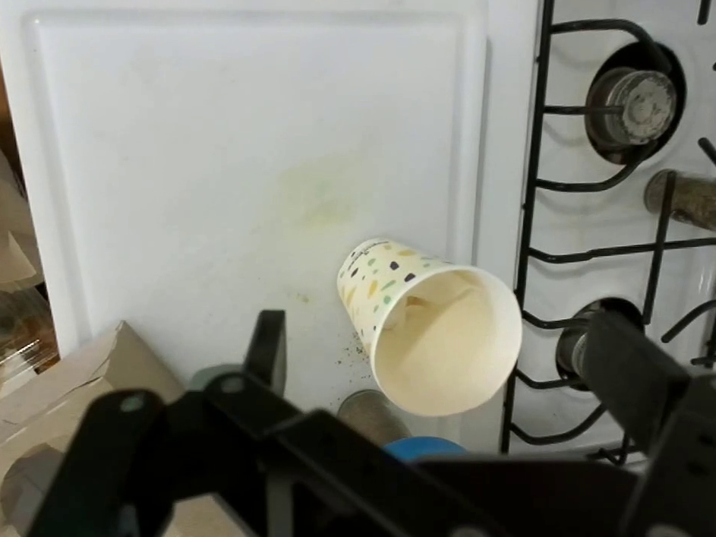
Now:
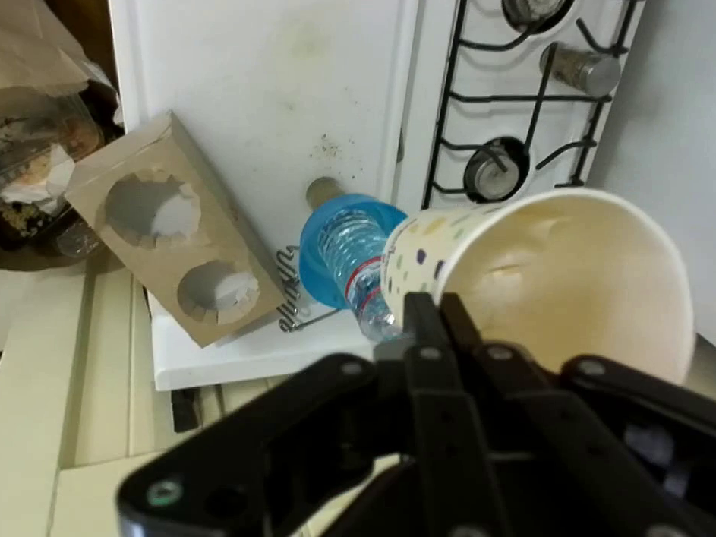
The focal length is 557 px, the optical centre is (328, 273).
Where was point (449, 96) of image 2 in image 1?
[528, 255]
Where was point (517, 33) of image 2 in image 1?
[613, 165]
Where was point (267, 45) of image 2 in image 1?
[265, 218]
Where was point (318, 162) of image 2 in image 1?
[351, 370]
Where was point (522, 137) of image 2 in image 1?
[635, 301]
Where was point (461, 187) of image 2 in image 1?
[556, 375]
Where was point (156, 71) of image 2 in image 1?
[98, 269]
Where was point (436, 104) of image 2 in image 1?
[512, 268]
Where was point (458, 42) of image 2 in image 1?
[534, 184]
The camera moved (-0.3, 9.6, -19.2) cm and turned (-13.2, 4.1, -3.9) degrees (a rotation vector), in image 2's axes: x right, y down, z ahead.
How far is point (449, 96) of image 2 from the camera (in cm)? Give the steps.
Match in image 1: (528, 255)
Lens distortion: small
Without the rotation = (528, 255) rotated by (13.2, -4.1, 3.9) degrees = (495, 138)
Disparity in x = 495 - 449 = 46 px
Pixels from centre = 495 - 328 = 167 px
Depth = (focal length * move right - pixels from centre * move ahead) / disparity = (557 * (-0.3) - 167 * (-19.2)) / 46 = (-167.1 - (-3206.4)) / 46 = 3039.3 / 46 = 66.1 cm
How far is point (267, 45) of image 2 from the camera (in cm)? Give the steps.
Match in image 1: (265, 218)
Lens distortion: small
Without the rotation = (265, 218) rotated by (13.2, -4.1, 3.9) degrees = (228, 76)
Disparity in x = 228 - 267 = -39 px
Pixels from centre = 228 - 328 = -100 px
Depth = (focal length * move right - pixels from centre * move ahead) / disparity = (557 * (-0.3) - (-100) * (-19.2)) / (-39) = (-167.1 - 1920) / (-39) = -2087.1 / (-39) = 53.5 cm
